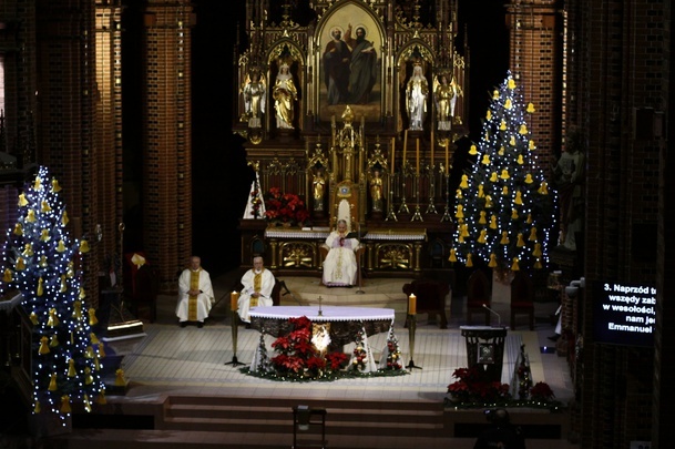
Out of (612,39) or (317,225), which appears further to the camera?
(317,225)

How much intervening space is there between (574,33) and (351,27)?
310 inches

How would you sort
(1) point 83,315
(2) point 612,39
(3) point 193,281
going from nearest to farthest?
(2) point 612,39 → (1) point 83,315 → (3) point 193,281

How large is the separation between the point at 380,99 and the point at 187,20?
13.2 ft

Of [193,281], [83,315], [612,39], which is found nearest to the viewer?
[612,39]

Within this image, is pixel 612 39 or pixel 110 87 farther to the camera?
pixel 110 87

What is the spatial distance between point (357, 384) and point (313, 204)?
27.4ft

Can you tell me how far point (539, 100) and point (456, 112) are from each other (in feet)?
7.06

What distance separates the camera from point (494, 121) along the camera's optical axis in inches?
1201

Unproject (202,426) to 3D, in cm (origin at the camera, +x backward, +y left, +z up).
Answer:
(-2448, 182, -272)

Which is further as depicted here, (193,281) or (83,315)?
(193,281)

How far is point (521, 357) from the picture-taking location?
80.0ft

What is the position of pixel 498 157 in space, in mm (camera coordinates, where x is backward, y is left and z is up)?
(-30033, -2650, 1096)

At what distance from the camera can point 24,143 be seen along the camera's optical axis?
71.6 feet

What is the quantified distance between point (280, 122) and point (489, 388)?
1064 cm

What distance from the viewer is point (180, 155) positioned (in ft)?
106

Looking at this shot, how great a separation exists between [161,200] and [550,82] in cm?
713

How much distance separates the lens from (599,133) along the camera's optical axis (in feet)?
66.2

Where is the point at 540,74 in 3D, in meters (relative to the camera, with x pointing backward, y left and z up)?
(-31.69, -3.53, 2.60)

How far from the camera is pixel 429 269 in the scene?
32214 mm

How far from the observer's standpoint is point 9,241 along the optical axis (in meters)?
23.3

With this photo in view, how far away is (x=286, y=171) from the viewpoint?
33.7m

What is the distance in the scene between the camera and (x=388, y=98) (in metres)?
33.5
